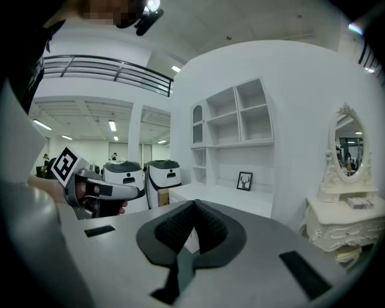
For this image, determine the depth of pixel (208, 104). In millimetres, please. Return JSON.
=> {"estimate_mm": 1198}
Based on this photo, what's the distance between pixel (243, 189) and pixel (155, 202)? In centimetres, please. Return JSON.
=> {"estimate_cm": 135.4}
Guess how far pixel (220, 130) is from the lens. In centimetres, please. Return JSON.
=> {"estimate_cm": 127.3}
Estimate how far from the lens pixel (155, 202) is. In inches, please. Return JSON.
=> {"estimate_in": 53.4}
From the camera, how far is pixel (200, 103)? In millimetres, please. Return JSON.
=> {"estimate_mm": 1217}
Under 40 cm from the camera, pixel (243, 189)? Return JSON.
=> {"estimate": false}
